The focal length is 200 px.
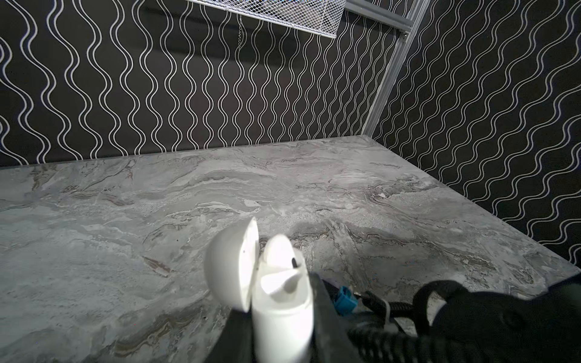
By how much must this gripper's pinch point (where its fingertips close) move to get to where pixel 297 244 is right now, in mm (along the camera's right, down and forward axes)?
(23, 77, 277)

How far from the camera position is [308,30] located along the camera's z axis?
434 mm

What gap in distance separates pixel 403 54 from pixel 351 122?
297 millimetres

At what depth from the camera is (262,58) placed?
22.03 inches

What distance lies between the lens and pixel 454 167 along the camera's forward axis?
0.69 m

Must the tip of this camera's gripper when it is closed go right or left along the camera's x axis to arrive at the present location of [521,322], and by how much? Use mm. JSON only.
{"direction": "right", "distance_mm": 105}

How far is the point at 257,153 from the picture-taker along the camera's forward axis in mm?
596

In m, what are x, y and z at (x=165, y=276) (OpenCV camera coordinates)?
(-0.168, 0.139, 0.284)

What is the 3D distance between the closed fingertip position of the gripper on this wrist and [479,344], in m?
0.10

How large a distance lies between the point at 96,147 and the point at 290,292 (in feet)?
1.94

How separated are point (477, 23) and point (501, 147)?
35.1 cm

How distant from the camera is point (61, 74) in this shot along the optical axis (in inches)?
14.96

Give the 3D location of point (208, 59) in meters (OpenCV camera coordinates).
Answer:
(-0.188, -0.251, 0.494)

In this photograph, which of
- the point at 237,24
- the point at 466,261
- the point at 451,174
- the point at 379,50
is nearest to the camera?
the point at 466,261

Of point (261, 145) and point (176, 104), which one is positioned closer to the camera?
point (176, 104)

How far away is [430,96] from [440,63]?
0.10 m

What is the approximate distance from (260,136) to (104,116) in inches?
15.49

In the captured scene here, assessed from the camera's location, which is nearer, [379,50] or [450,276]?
[450,276]

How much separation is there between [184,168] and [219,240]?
1.487 ft

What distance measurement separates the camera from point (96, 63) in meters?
0.40

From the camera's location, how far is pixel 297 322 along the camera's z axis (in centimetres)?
6.1

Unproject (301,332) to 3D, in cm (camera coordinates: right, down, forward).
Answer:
(0.5, 4.6, 6.2)

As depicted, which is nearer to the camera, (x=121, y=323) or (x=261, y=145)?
(x=121, y=323)

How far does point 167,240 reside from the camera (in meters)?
0.33

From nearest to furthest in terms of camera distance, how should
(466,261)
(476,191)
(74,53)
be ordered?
(74,53) < (466,261) < (476,191)

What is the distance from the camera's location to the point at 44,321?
0.22m

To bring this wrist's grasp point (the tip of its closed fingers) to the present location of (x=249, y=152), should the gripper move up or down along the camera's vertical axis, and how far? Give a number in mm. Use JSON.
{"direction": "up", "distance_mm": 97}
